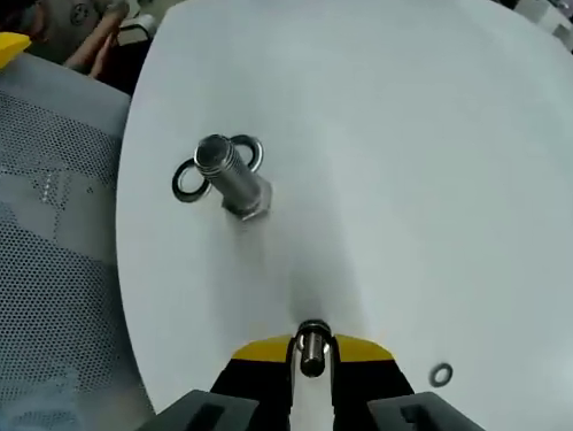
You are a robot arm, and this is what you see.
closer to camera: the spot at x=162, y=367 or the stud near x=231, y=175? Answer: The stud near x=231, y=175.
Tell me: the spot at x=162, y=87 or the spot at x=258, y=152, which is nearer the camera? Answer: The spot at x=258, y=152.
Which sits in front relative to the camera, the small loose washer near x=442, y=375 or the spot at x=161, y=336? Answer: The small loose washer near x=442, y=375.
